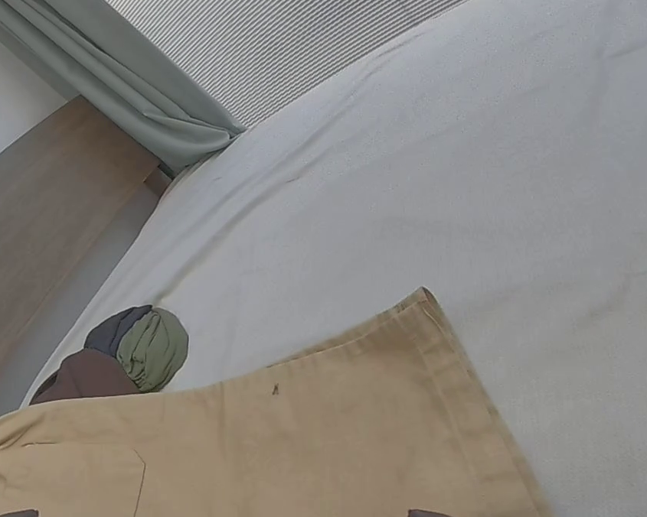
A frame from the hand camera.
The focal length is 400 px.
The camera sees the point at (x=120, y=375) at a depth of 46.1 cm.
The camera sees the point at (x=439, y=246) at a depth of 34.9 cm.
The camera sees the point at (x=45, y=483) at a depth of 23.5 cm.
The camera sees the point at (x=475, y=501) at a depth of 18.4 cm.
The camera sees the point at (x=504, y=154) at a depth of 39.3 cm.
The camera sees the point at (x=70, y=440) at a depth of 27.9 cm.
